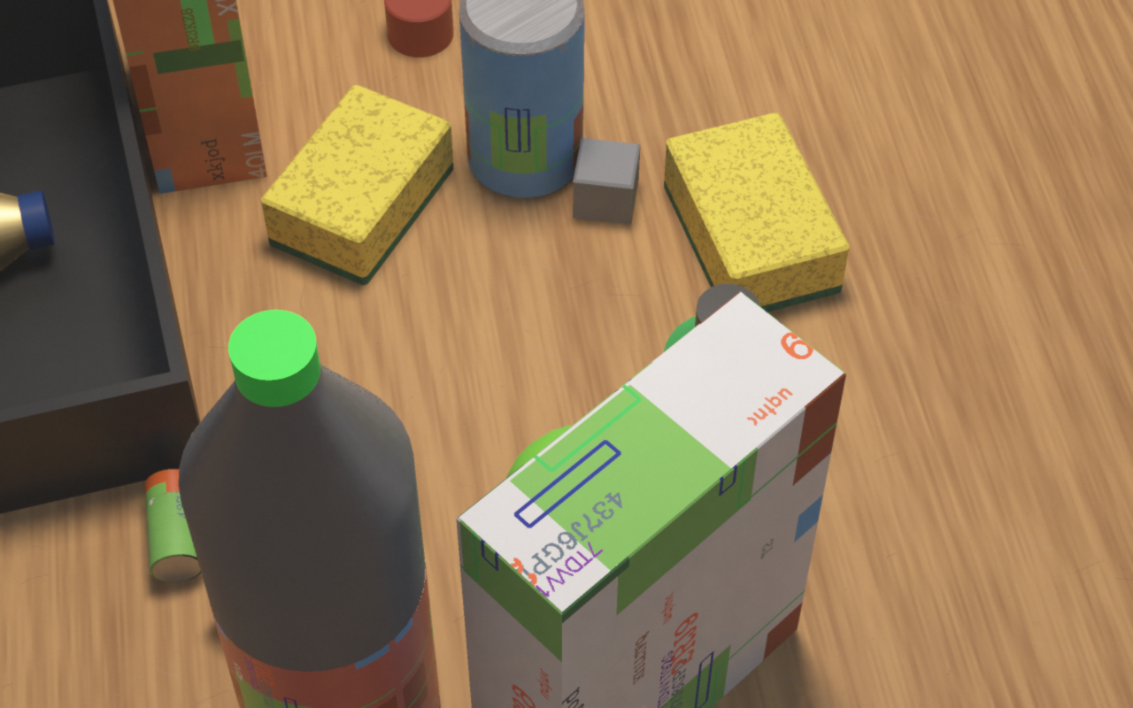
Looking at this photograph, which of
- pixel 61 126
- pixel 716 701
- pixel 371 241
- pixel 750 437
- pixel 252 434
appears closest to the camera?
pixel 252 434

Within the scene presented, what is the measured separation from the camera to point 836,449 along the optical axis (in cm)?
104.4

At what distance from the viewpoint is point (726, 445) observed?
789 millimetres

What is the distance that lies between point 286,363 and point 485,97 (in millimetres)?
418

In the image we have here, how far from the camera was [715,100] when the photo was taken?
1.189m

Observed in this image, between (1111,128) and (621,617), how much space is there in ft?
1.759

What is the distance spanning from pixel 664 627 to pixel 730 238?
299 millimetres

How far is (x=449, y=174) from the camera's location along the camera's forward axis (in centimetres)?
115.2

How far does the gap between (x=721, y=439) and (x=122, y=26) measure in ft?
1.411

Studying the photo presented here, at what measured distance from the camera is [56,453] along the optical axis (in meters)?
0.994

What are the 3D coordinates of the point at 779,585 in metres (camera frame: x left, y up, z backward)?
(-0.096, -0.105, -0.917)

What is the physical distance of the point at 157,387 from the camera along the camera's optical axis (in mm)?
975

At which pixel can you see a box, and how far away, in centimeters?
[657,529], 76.7 centimeters

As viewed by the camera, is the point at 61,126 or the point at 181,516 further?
the point at 61,126

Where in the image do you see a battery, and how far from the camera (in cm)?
(168, 530), 98.4 cm

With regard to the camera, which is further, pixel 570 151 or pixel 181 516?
pixel 570 151

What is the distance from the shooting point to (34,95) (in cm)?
118.7

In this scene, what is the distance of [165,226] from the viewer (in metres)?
1.132

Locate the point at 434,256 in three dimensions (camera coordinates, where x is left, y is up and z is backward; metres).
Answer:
(0.073, 0.054, -1.119)
